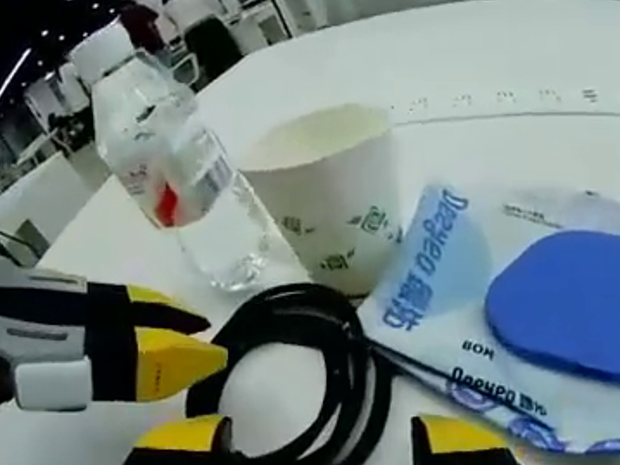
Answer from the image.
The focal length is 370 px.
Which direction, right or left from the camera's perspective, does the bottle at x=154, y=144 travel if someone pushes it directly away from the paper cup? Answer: Left.
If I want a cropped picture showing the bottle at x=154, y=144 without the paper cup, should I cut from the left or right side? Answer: Right.
